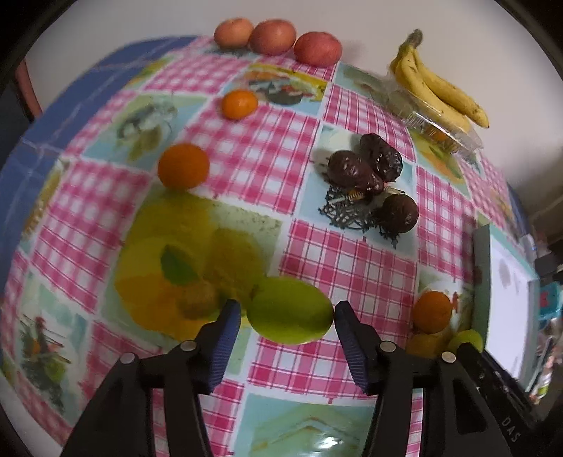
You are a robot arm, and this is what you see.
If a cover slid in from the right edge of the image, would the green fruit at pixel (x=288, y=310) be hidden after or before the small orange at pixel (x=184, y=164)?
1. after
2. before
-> 2
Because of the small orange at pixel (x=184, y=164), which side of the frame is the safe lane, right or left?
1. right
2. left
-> 1
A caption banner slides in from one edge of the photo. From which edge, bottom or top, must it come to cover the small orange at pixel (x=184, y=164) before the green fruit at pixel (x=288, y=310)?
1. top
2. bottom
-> 1
